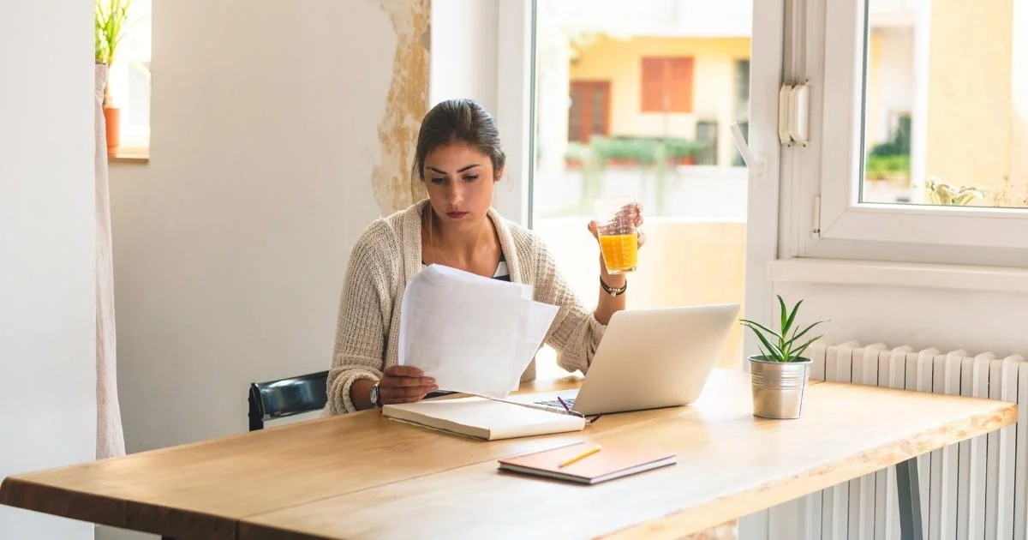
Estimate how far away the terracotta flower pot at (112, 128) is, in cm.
347.7
